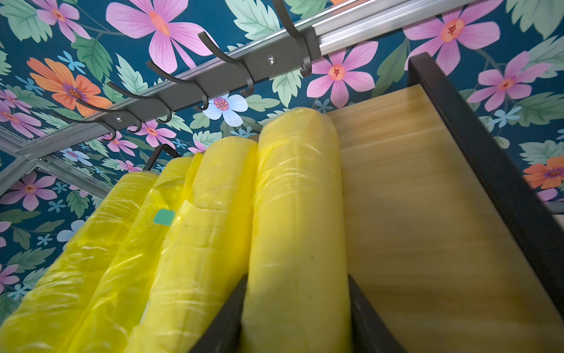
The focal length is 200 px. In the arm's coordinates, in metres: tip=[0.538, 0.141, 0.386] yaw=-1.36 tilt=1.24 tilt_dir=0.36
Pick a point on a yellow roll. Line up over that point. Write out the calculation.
Yellow roll: pixel (296, 309)
Where the gripper would land: (292, 284)
Offset right in the picture ≈ 0.010 m
Offset up in the picture ≈ -0.013 m
Picture right, in the arm's axes = (cos(yaw), sin(yaw)) = (cos(-1.36), sin(-1.36)) = (0.209, -0.978)
Picture up, in the arm's axes = (-sin(yaw), cos(yaw)) = (0.978, 0.209)
Move = offset right × picture right + offset up × picture up = 0.010 × (0.209, -0.978) + (-0.013) × (0.978, 0.209) = (-0.011, -0.012) m
New position = tip + move = (0.538, 0.141) + (-0.011, -0.012) = (0.527, 0.129) m
Length of the move = √((-0.011)² + (-0.012)²) = 0.016 m
Lined up before the move (within 0.02 m)? 0.016 < 0.02, so yes
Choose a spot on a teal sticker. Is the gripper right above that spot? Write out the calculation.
Teal sticker: pixel (165, 215)
Where the gripper would land: (292, 284)
Offset right in the picture ≈ -0.080 m
Offset up in the picture ≈ 0.040 m
Picture right, in the arm's axes = (cos(yaw), sin(yaw)) = (cos(-1.36), sin(-1.36)) = (0.209, -0.978)
Picture up, in the arm's axes = (-sin(yaw), cos(yaw)) = (0.978, 0.209)
Move = offset right × picture right + offset up × picture up = -0.080 × (0.209, -0.978) + 0.040 × (0.978, 0.209) = (0.022, 0.087) m
New position = tip + move = (0.538, 0.141) + (0.022, 0.087) = (0.560, 0.228) m
Length of the move = √(0.022² + 0.087²) = 0.090 m
Lined up (within 0.02 m)? 0.090 ≥ 0.02, so no
